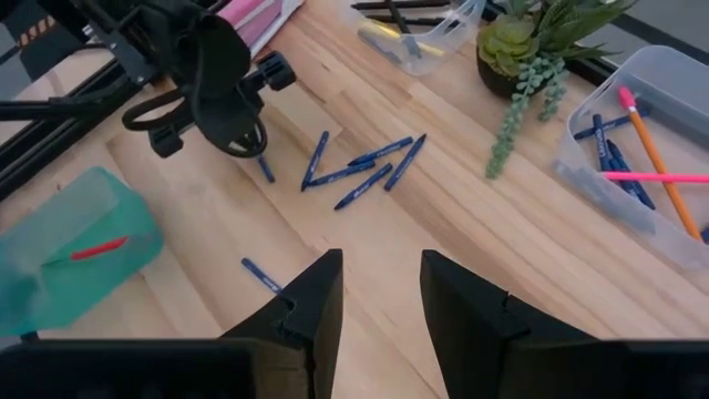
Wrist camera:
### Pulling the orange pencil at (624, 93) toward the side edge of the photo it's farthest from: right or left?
Left.

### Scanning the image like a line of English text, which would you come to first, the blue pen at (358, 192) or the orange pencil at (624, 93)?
The blue pen.

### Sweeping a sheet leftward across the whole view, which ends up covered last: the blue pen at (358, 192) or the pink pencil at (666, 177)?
The blue pen.

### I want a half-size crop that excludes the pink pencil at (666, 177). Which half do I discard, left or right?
Right.

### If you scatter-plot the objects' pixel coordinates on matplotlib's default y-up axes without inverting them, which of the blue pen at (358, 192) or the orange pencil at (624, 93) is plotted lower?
The orange pencil.

